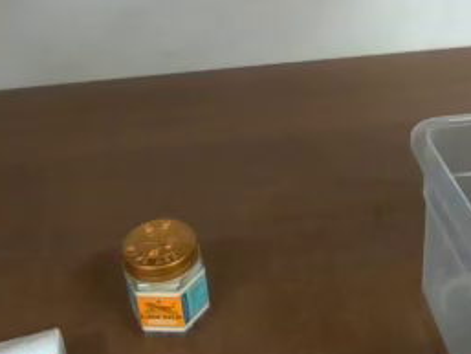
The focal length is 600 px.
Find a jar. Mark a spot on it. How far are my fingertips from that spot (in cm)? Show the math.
Where the fingertips would meet: pixel (240, 351), depth ≈ 9.5 cm
Jar: pixel (164, 268), depth ≈ 29.2 cm
Ahead = object depth − fingertip depth = 29.2 − 9.5 = 19.7 cm
Right of the fingertips ≈ -3.9 cm
Down from the fingertips ≈ 2.9 cm
Total distance = √(ahead² + right² + down²) = √(19.7² + (-3.9)² + 2.9²) = 20.3 cm
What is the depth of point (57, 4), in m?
0.582
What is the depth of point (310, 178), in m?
0.436
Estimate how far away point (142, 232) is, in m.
0.311
